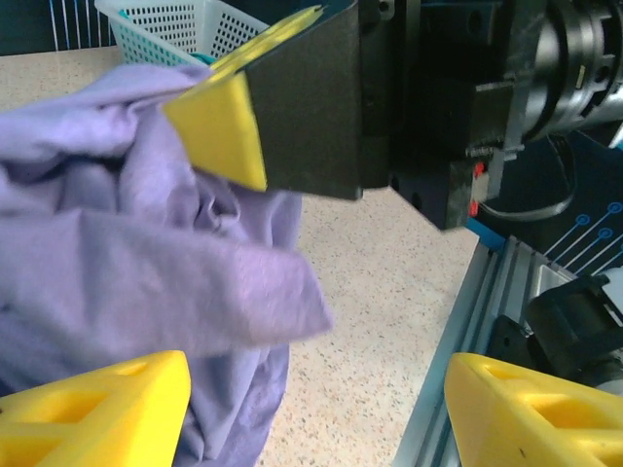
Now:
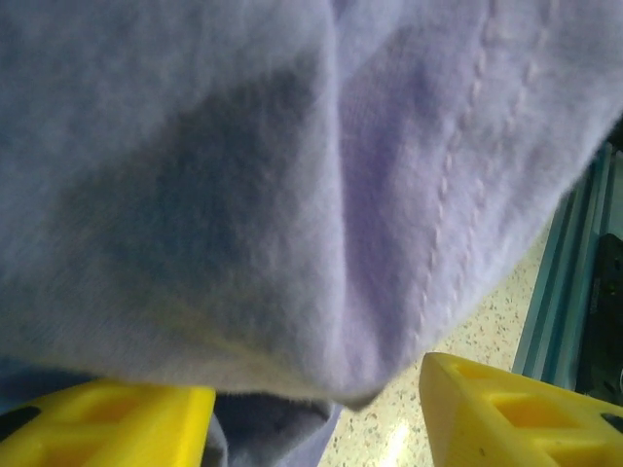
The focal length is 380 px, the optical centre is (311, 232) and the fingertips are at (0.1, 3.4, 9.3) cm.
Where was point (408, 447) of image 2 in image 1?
out of view
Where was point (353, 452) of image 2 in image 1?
out of view
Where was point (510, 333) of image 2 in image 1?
[403, 405]
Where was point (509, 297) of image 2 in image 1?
[406, 375]
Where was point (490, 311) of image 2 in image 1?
[387, 388]
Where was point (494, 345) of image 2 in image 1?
[388, 416]
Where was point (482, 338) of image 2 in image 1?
[378, 410]
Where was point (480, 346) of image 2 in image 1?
[375, 418]
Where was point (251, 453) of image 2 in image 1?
out of view
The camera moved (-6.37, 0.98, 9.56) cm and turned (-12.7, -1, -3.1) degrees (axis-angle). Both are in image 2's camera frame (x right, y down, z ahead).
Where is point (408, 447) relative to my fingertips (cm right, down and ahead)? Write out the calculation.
Same point in image 1: out of view, so can't triangulate
Depth: about 21.2 cm
Right of the camera = (x - centre x) * depth / focal length = (408 - 311) * 21.2 / 380 = 5.4 cm
Down from the camera = (y - centre y) * depth / focal length = (447 - 232) * 21.2 / 380 = 12.0 cm
From the fingertips = (right, down, depth) - fingertips = (5.4, 12.0, 21.2) - (0.1, 3.4, 9.3) = (5.3, 8.6, 11.9) cm
If I closed now, would that point be between the fingertips? no
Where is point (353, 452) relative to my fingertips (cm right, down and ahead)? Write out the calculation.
Same point in image 1: out of view, so can't triangulate
Depth: about 20.0 cm
Right of the camera: about 2.3 cm
Down from the camera: about 11.7 cm
From the fingertips = (right, down, depth) - fingertips = (2.3, 11.7, 20.0) - (0.1, 3.4, 9.3) = (2.2, 8.3, 10.7) cm
If I closed now, would that point be between the fingertips? no
